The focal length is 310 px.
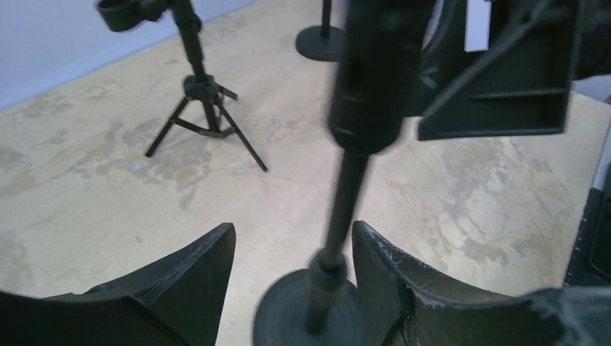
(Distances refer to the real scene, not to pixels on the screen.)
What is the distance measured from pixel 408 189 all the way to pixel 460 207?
0.063m

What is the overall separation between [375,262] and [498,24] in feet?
0.754

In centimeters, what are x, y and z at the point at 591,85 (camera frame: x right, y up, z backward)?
(49.1, 15.8, -53.4)

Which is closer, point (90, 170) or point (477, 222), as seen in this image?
point (477, 222)

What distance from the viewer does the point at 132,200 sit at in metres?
0.358

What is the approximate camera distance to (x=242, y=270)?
31.1 centimetres

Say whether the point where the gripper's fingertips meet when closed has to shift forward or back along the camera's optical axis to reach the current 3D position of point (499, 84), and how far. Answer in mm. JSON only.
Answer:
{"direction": "forward", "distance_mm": 29}

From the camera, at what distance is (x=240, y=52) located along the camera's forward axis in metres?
0.564

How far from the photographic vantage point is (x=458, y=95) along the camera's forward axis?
18.0 centimetres

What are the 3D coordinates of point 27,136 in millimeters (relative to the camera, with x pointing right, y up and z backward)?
(-383, 53, -414)

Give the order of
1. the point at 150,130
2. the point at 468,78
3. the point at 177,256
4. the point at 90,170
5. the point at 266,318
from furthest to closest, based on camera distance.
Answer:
the point at 150,130 > the point at 90,170 > the point at 266,318 > the point at 468,78 > the point at 177,256

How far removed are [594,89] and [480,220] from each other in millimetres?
401

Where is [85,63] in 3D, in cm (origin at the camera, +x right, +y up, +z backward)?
(-39.1, 19.6, -53.2)

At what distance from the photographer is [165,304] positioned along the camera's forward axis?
0.238 ft

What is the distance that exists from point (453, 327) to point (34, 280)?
1.274 ft

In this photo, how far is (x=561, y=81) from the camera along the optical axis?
16.8 cm

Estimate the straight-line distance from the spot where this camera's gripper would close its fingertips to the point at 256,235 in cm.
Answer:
19.8

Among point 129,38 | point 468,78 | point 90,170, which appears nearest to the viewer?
point 468,78

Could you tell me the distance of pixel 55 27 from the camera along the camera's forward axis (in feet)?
1.568

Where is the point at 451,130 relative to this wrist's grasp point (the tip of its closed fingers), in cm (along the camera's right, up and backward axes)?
(9.3, 5.3, -3.8)

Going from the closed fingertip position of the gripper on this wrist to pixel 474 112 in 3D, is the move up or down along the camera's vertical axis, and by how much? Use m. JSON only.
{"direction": "up", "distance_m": 0.062}

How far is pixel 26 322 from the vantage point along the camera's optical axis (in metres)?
0.040

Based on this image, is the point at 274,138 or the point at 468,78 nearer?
the point at 468,78

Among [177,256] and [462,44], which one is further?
[462,44]

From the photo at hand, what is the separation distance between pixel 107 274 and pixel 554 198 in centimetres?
51.5

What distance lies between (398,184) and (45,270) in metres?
0.390

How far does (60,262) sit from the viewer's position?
309mm
